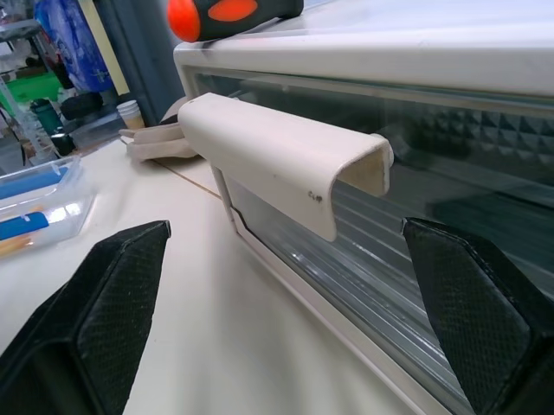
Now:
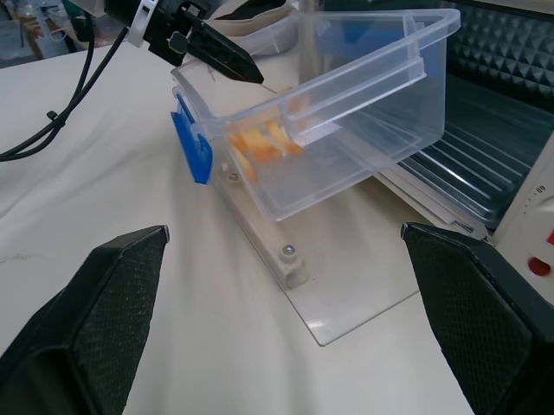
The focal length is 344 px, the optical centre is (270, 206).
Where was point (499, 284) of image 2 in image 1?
on the gripper
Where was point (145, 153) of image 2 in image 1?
hidden
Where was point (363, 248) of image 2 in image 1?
out of view
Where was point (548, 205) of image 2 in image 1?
out of view
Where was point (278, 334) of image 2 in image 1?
out of view
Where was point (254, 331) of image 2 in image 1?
out of view
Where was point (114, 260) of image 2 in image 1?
on the gripper
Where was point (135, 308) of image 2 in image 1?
on the gripper
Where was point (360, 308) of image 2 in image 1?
out of view
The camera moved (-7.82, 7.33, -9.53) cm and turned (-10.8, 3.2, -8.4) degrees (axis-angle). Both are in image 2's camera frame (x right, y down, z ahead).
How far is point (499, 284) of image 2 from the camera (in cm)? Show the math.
Same point in image 1: it moves with the camera, so can't triangulate
Depth: about 6.3 cm
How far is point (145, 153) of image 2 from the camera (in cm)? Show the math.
Same point in image 1: hidden, so can't triangulate
Depth: about 40.3 cm
